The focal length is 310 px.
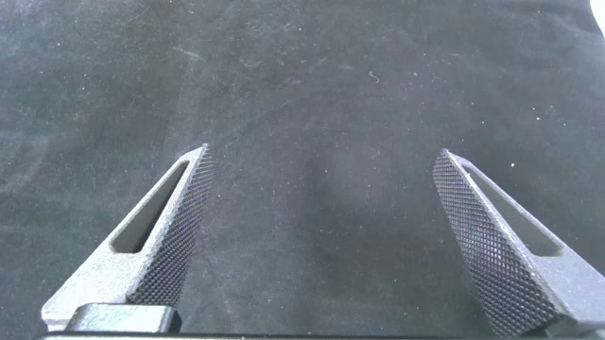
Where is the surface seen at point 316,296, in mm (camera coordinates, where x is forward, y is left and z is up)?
(184, -9, -74)

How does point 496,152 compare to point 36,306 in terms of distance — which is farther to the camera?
point 496,152

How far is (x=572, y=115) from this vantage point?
0.239 meters

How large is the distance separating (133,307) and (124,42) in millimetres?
258

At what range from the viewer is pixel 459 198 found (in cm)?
11.3

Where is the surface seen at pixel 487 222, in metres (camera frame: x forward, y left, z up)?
(0.095, -0.058, -0.015)

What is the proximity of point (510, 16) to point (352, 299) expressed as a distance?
0.286 meters

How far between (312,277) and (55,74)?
0.823 feet

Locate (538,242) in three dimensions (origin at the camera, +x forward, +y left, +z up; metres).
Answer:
(0.088, -0.069, -0.020)

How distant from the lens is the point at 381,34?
263 mm

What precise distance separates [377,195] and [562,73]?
0.199 meters

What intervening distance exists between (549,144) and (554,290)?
0.207 metres

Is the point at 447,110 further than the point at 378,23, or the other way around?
the point at 378,23

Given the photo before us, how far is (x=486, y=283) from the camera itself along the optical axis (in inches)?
3.73

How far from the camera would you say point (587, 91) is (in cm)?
24.8

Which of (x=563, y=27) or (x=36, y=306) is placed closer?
(x=36, y=306)

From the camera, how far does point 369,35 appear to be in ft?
0.862

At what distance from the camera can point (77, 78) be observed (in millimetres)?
238

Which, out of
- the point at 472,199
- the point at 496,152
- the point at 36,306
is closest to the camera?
the point at 472,199

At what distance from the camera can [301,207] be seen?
205mm

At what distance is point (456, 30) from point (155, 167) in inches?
10.72

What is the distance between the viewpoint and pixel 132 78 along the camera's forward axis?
239 mm

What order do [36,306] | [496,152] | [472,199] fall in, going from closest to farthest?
[472,199]
[36,306]
[496,152]
